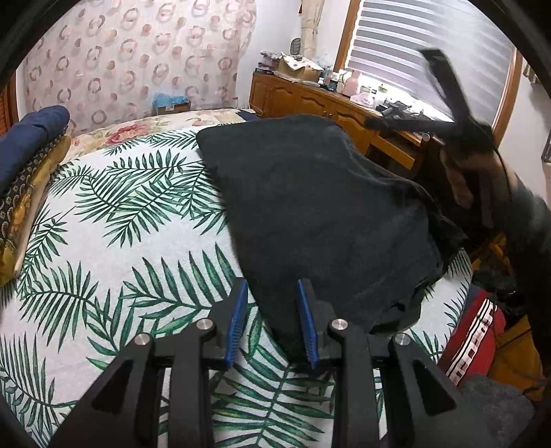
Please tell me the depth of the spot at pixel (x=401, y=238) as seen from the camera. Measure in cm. approx. 18.3 centimetres
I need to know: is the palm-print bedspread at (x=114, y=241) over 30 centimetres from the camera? no
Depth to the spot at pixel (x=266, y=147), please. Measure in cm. approx. 25.5 centimetres
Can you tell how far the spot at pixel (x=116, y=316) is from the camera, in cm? approx. 10.8 centimetres
